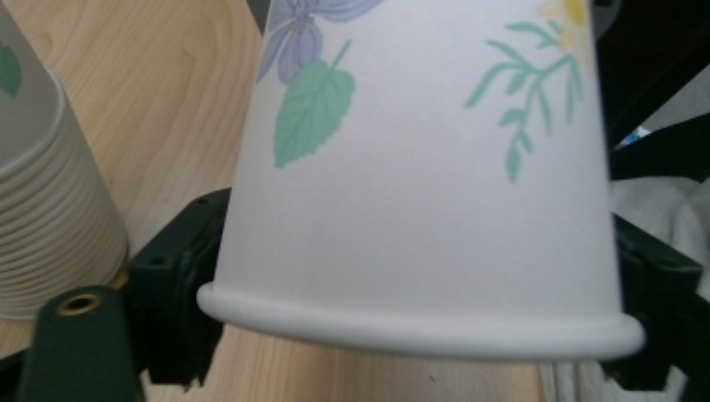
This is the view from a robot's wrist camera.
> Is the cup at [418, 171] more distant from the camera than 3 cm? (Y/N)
Y
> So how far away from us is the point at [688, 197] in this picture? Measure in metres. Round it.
0.28 m, roughly.
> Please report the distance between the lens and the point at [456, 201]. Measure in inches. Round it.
Its depth is about 2 in.
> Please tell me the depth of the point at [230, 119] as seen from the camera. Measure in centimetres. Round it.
It's 28 cm away.
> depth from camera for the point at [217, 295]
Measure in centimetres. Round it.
About 7 cm.
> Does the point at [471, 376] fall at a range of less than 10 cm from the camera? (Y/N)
N
